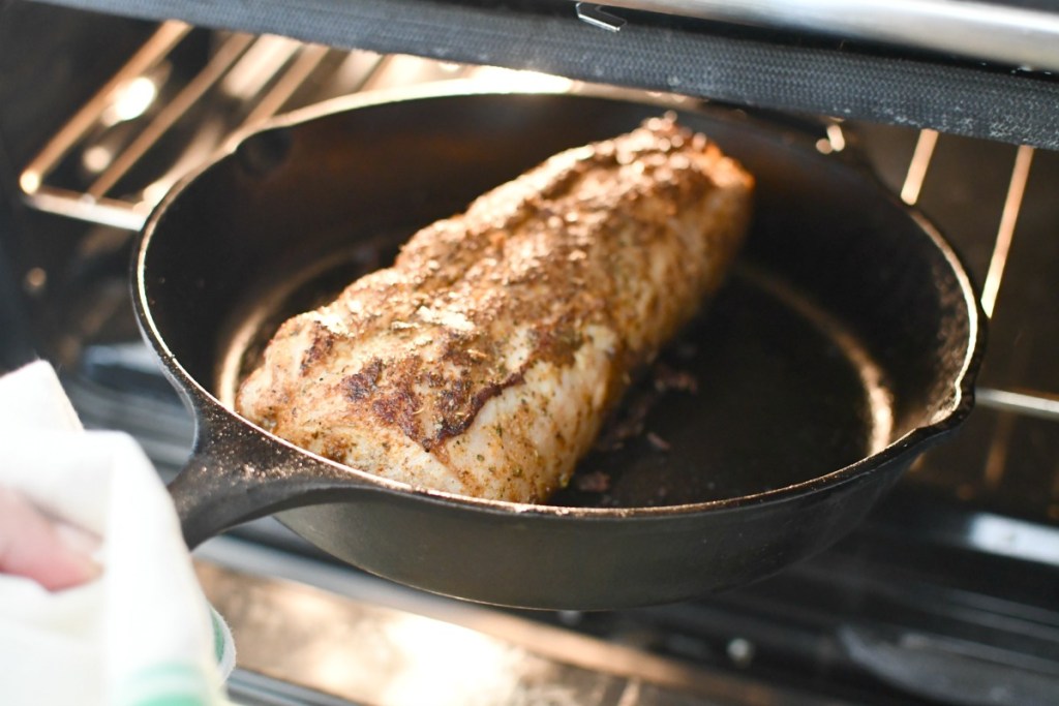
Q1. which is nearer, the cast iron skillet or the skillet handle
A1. skillet handle

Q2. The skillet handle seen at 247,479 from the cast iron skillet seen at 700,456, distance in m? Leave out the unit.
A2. 0.195

